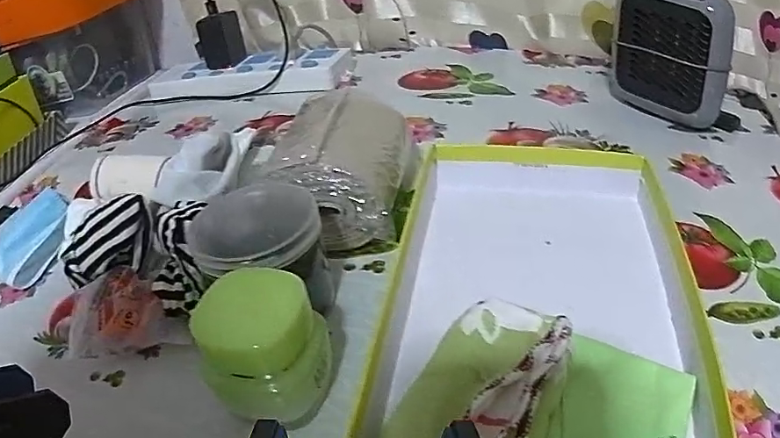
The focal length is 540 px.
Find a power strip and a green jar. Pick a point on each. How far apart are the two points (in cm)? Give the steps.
Power strip: pixel (316, 69), depth ≈ 54.6 cm
Green jar: pixel (267, 355), depth ≈ 21.1 cm
Gap across the image ≈ 27.1 cm
Depth gap = 54.6 − 21.1 = 33.5 cm
Straight-line distance = √(gap across the image² + depth gap²) = √(27.1² + 33.5²) = 43.1 cm
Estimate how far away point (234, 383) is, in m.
0.23
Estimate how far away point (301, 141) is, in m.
0.32
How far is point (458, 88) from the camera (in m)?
0.52
